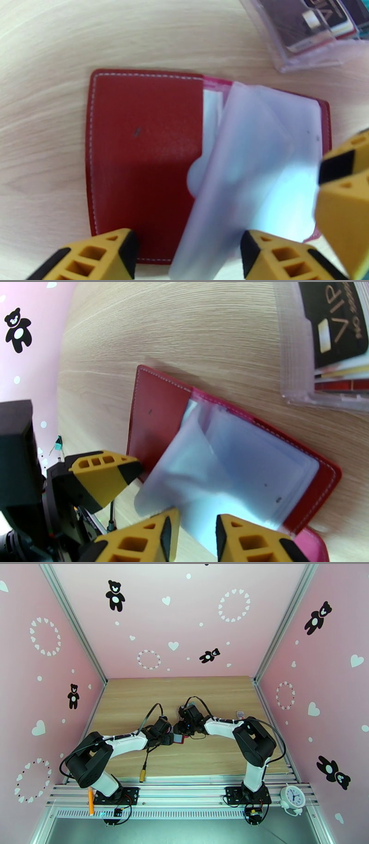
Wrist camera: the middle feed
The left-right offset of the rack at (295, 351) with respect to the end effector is 2.0 in to the right.
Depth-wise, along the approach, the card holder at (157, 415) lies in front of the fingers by 3.2 in.
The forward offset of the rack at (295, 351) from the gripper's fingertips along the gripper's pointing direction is 1.3 in.
